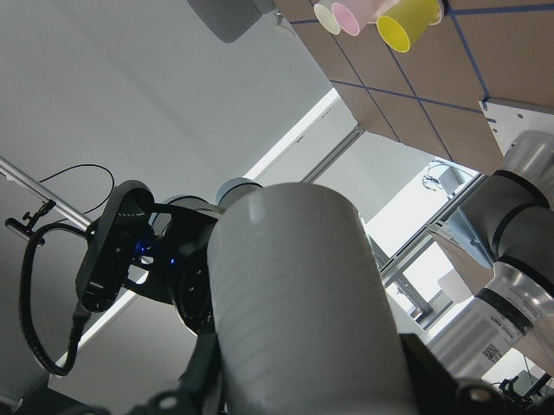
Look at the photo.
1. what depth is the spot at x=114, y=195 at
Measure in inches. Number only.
11
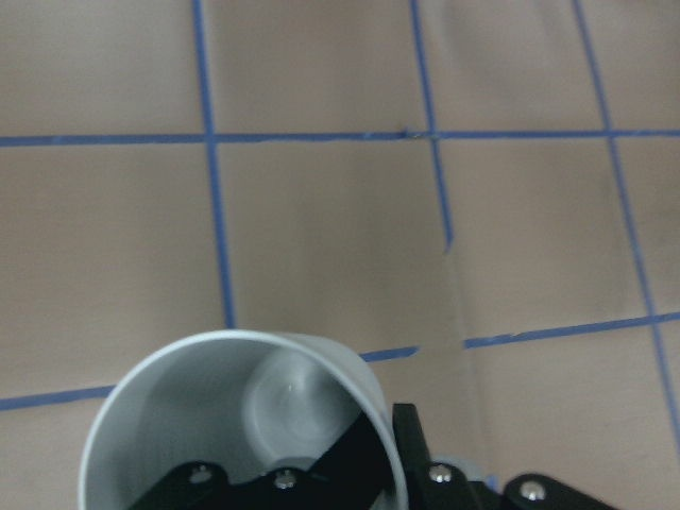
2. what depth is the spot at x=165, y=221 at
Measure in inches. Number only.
19
